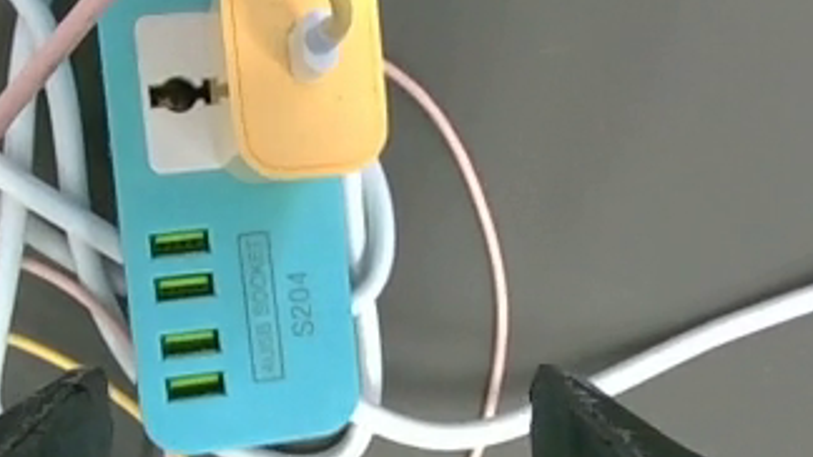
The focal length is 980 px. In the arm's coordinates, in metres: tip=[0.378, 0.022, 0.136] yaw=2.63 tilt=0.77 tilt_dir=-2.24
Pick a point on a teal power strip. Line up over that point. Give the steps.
Teal power strip: pixel (234, 262)
Where the gripper would land: (276, 319)
Offset right in the picture ≈ -0.009 m
Offset up in the picture ≈ 0.012 m
Picture right, in the arm's axes = (cos(yaw), sin(yaw)) = (cos(2.63), sin(2.63)) = (-0.872, 0.490)
Picture up, in the arm's axes = (-sin(yaw), cos(yaw)) = (-0.490, -0.872)
Move = offset right × picture right + offset up × picture up = -0.009 × (-0.872, 0.490) + 0.012 × (-0.490, -0.872) = (0.002, -0.015) m
Goal = tip + move = (0.378, 0.022) + (0.002, -0.015) = (0.380, 0.007) m
Length of the move = √(0.002² + (-0.015)²) = 0.015 m
Lined up already (within 0.02 m)? 0.015 < 0.02, so yes
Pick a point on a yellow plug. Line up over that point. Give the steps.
Yellow plug: pixel (307, 124)
Where the gripper would land: (276, 319)
Offset right in the picture ≈ 0.002 m
Offset up in the picture ≈ 0.041 m
Picture right, in the arm's axes = (cos(yaw), sin(yaw)) = (cos(2.63), sin(2.63)) = (-0.872, 0.490)
Picture up, in the arm's axes = (-sin(yaw), cos(yaw)) = (-0.490, -0.872)
Move = offset right × picture right + offset up × picture up = 0.002 × (-0.872, 0.490) + 0.041 × (-0.490, -0.872) = (-0.022, -0.035) m
Goal = tip + move = (0.378, 0.022) + (-0.022, -0.035) = (0.356, -0.013) m
Length of the move = √((-0.022)² + (-0.035)²) = 0.041 m
Lined up already (within 0.02 m)? 0.041 ≥ 0.02, so no
